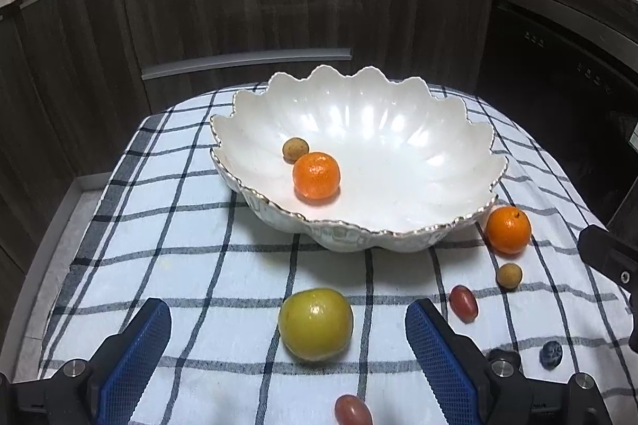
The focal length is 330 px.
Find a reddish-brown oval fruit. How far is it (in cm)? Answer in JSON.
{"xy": [351, 413], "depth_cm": 16.1}
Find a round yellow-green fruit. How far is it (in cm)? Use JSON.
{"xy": [316, 317], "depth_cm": 18.0}
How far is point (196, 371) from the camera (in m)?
0.195
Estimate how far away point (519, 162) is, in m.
0.340
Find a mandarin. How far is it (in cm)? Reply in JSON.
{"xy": [316, 177], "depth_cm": 28.3}
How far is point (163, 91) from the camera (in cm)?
83.4
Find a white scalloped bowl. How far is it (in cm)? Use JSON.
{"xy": [422, 172], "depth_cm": 33.0}
